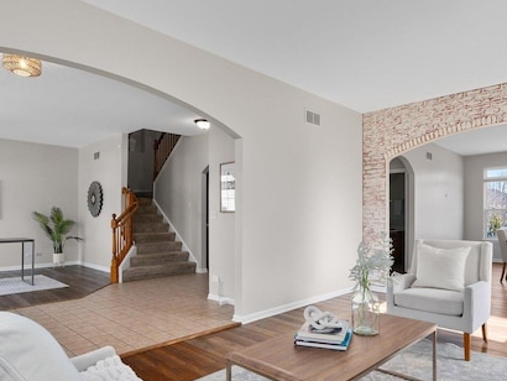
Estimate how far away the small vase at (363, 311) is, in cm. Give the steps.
Edges: (365, 288), (365, 336)
Physical size ≈ 31.5 cm
Apparent size = 336 − 288 = 48 px
Focal length ≈ 380 px
Depth = focal length × physical size / apparent size = 380 × 31.5 / 48 = 249.4 cm
